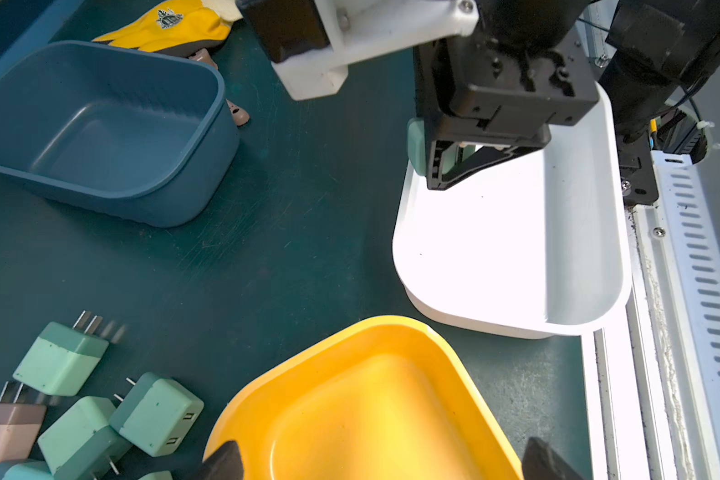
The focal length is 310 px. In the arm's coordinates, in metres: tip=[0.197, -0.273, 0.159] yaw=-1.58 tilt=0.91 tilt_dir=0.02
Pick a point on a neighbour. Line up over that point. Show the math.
Neighbour: at (157, 414)
Where the gripper would land: (393, 427)
Offset right in the picture ≈ -0.166 m
Offset up in the picture ≈ 0.009 m
Picture right, in the arm's axes = (cos(yaw), sin(yaw)) = (cos(-1.58), sin(-1.58)) = (-0.009, -1.000)
Picture up, in the arm's axes = (-sin(yaw), cos(yaw)) = (1.000, -0.009)
Move = offset right · picture right + offset up · picture up = -0.166 · (-0.009, -1.000) + 0.009 · (1.000, -0.009) = (0.010, 0.166) m
Target = tip + move = (0.197, -0.273) + (0.010, 0.166) = (0.207, -0.107) m
Distance to move = √(0.010² + 0.166²) = 0.166 m
Lined up to begin with (within 0.02 m)? 0.166 ≥ 0.02, so no
